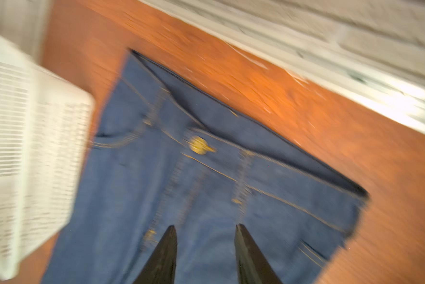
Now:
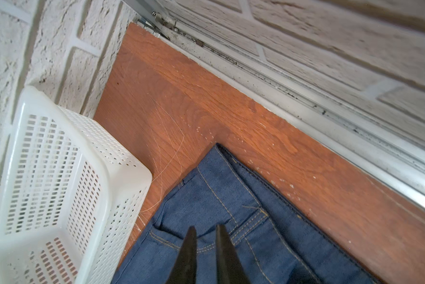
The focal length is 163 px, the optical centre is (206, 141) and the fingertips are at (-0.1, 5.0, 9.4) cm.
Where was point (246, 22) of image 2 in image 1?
out of view
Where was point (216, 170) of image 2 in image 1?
[133, 70]
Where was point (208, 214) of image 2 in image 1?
[133, 110]
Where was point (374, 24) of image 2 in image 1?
out of view
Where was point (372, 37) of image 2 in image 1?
out of view
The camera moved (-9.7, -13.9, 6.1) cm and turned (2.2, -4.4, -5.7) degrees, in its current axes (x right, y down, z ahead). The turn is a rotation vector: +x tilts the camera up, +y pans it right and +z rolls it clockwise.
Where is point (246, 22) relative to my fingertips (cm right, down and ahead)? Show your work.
In image 1: out of view, so can't triangulate
Estimated depth ≈ 16.2 cm
Right of the camera ≈ 4.0 cm
Down from the camera ≈ -11.1 cm
Offset = (right, down, depth) − fingertips = (4.0, -11.1, 16.2) − (-0.1, 5.0, 9.4) = (4.1, -16.1, 6.8) cm
Between the fingers? no
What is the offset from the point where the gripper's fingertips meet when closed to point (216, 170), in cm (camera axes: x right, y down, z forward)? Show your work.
In image 1: (133, 70)
Lens distortion: small, but non-square pixels can throw off triangulation
Estimated depth ≈ 21.2 cm
Right of the camera ≈ 1.3 cm
Down from the camera ≈ 3.5 cm
Offset = (right, down, depth) − fingertips = (1.3, 3.5, 21.2) − (-0.1, 5.0, 9.4) = (1.4, -1.5, 11.8) cm
Between the fingers? no
